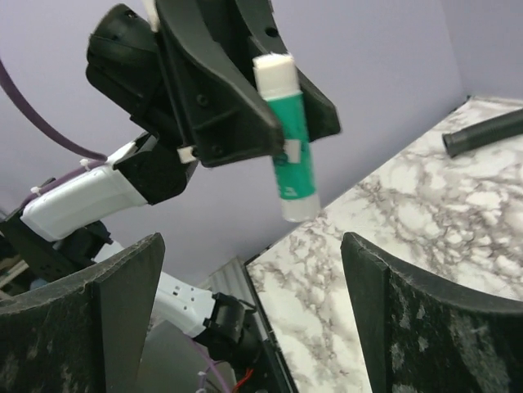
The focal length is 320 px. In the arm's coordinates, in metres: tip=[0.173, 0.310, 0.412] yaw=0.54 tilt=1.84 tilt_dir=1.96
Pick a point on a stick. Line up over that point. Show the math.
Stick: pixel (288, 147)
Spot straight below the gripper: below the image
Gap right in the image ≈ 0.034 m
Gap up in the image ≈ 0.017 m
Image right, in the arm's axes = (cos(yaw), sin(yaw)) = (cos(0.54), sin(0.54)) = (0.858, 0.514)
Image up, in the arm's axes = (-sin(yaw), cos(yaw)) = (-0.514, 0.858)
Move = gap right · image right + gap up · image up = 0.034 · (0.858, 0.514) + 0.017 · (-0.514, 0.858) = (0.020, 0.032) m
Target = tip + move = (0.173, 0.310) + (0.020, 0.032) = (0.193, 0.342) m
Length of the move = √(0.020² + 0.032²) = 0.038 m
Lined up before moving (within 0.02 m)? 0.038 ≥ 0.02, so no
